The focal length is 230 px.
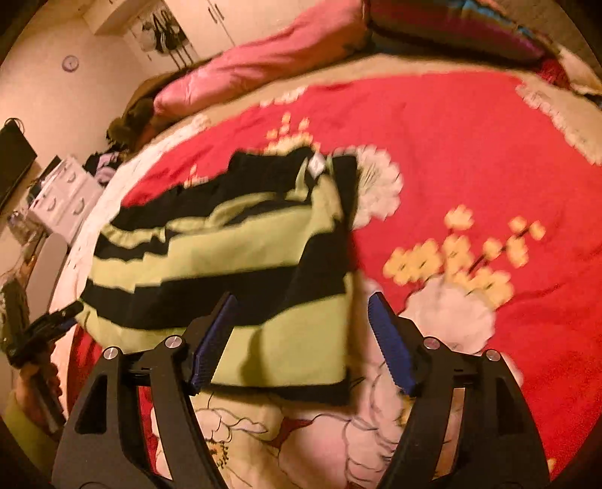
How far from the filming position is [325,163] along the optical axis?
0.613 ft

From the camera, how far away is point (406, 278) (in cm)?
14.2

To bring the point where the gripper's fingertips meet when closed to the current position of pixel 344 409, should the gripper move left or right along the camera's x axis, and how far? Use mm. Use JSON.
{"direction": "right", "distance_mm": 24}

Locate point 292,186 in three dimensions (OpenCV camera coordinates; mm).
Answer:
(-8, -51, 219)

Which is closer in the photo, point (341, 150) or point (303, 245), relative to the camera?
point (303, 245)

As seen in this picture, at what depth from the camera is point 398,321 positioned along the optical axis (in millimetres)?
86

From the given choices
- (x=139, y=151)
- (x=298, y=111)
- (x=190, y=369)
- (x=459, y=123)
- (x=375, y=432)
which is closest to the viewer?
(x=190, y=369)

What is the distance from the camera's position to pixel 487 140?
0.18 meters

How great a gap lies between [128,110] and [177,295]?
107.3 cm

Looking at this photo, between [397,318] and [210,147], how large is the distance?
41.2cm

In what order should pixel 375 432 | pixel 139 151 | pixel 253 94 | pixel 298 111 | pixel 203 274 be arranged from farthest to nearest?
pixel 139 151
pixel 253 94
pixel 298 111
pixel 203 274
pixel 375 432

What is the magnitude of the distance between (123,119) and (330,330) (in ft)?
3.88

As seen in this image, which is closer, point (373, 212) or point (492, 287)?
point (492, 287)

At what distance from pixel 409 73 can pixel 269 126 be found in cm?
29.6

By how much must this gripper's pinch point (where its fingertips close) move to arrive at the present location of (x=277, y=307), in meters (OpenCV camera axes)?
(-0.016, 0.006, 0.013)

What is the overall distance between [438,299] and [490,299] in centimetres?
3.8

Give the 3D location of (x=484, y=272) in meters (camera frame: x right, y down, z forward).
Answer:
(0.125, 0.022, 0.120)

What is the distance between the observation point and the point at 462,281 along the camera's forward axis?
0.12 m

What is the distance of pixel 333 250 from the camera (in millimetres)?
142

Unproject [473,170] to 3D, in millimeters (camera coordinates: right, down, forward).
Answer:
(162, -65, 166)

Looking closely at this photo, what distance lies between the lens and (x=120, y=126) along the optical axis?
2.364ft

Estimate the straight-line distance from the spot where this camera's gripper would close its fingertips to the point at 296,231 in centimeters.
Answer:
5.4

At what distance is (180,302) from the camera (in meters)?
0.16

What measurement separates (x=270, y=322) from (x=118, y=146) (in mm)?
2452

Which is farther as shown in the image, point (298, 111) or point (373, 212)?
point (298, 111)

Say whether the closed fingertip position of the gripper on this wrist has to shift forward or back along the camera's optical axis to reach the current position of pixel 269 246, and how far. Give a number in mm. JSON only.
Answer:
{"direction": "forward", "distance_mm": 33}

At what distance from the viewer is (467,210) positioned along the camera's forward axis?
0.15 meters
